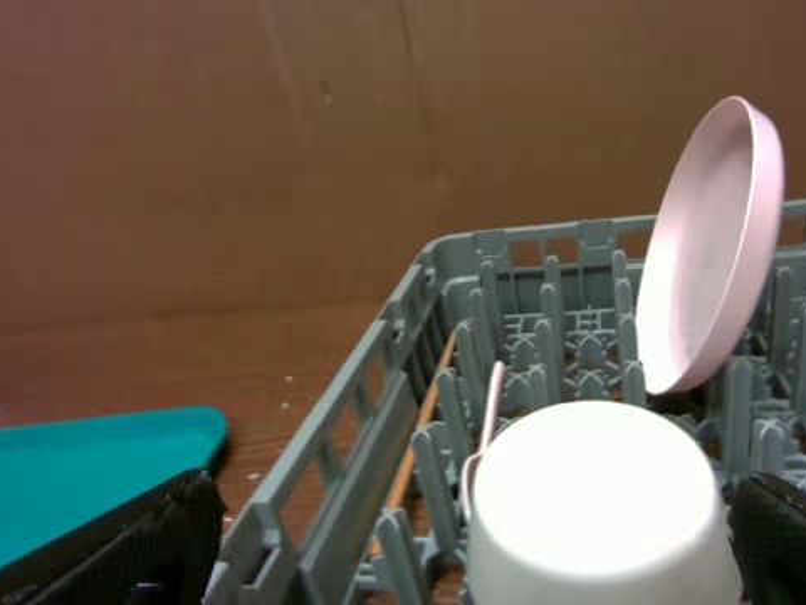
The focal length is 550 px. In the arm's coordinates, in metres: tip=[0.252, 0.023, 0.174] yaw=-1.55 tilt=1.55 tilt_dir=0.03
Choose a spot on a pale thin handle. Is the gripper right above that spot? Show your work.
Pale thin handle: pixel (489, 417)
Where the gripper would land: below the picture
Error right in the picture ≈ -0.016 m
Error up in the picture ≈ 0.215 m
Picture right, in the arm's axes = (cos(yaw), sin(yaw)) = (cos(-1.55), sin(-1.55)) = (0.021, -1.000)
Picture up, in the arm's axes = (-sin(yaw), cos(yaw)) = (1.000, 0.021)
Move = error right × picture right + error up × picture up = -0.016 × (0.021, -1.000) + 0.215 × (1.000, 0.021) = (0.215, 0.021) m
New position = tip + move = (0.252, 0.023) + (0.215, 0.021) = (0.467, 0.044) m
Length of the move = √(0.215² + 0.021²) = 0.216 m
Lined up (within 0.02 m)? 0.216 ≥ 0.02, so no
